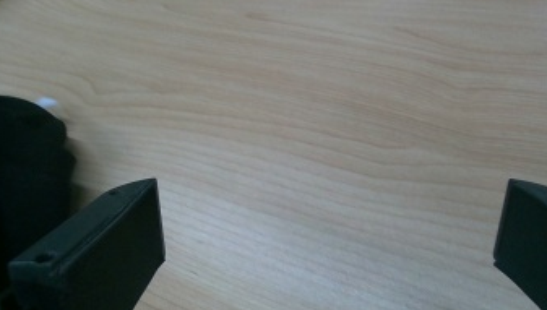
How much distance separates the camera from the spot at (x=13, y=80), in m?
0.308 m.
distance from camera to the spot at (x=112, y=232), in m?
0.071 m.
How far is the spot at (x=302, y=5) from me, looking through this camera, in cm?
27.3 cm.
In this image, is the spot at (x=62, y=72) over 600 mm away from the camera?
No.
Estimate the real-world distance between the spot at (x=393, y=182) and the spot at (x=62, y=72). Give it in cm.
27.6 cm.
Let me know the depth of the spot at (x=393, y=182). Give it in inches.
6.5 in.
